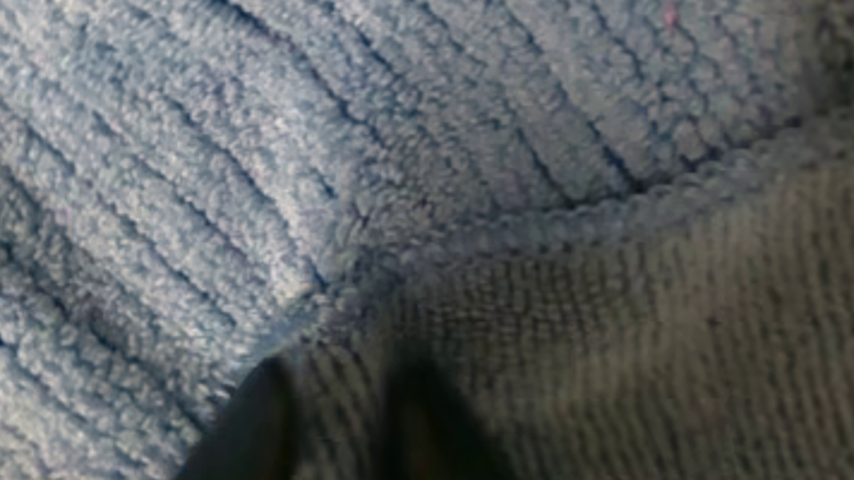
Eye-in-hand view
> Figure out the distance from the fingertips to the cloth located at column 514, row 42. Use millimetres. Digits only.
51
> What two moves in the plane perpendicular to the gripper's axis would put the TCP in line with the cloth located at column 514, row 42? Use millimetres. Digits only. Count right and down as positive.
(21, -44)
